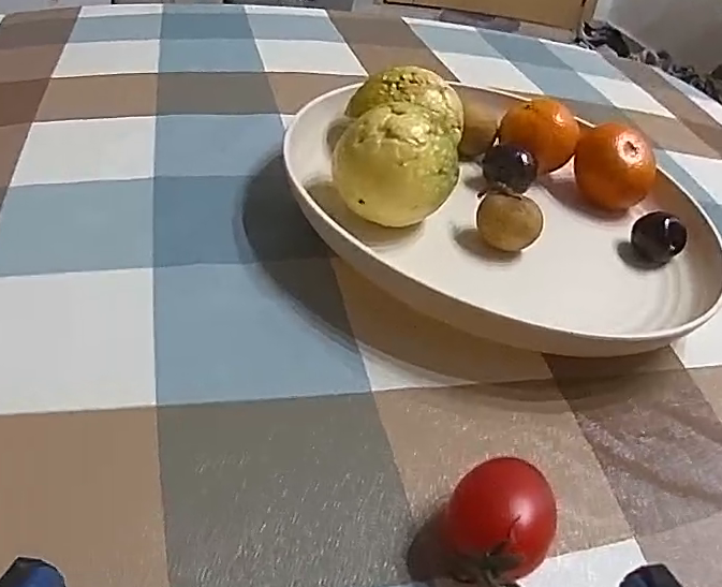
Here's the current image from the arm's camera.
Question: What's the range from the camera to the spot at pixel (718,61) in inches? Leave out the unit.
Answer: 77.5

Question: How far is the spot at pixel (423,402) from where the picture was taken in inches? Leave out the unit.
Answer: 8.0

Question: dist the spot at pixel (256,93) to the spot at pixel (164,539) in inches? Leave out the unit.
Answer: 10.9

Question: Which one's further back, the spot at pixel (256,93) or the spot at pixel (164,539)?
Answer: spot at pixel (256,93)

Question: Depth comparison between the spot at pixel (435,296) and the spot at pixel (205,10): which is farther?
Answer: spot at pixel (205,10)

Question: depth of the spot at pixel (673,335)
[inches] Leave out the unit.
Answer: 8.2

